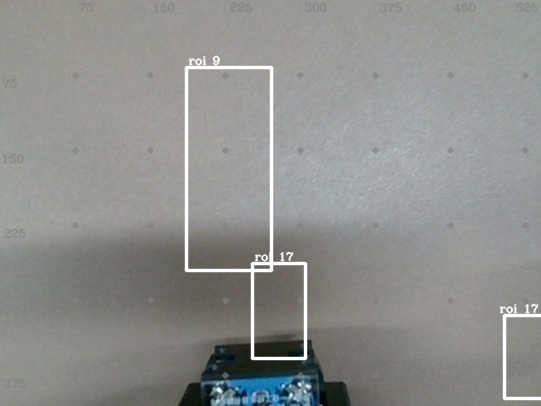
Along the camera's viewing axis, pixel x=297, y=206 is 17.5 centimetres out.
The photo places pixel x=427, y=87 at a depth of 17.4 centimetres.
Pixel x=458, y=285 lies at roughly 17.1 centimetres from the camera.
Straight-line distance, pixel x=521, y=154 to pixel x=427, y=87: 4.3 centimetres.
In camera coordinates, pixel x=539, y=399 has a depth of 16.8 centimetres.
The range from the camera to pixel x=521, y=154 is 17.2 centimetres.
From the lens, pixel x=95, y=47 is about 17.8 centimetres away.
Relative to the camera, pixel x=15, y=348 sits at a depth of 17.6 centimetres.
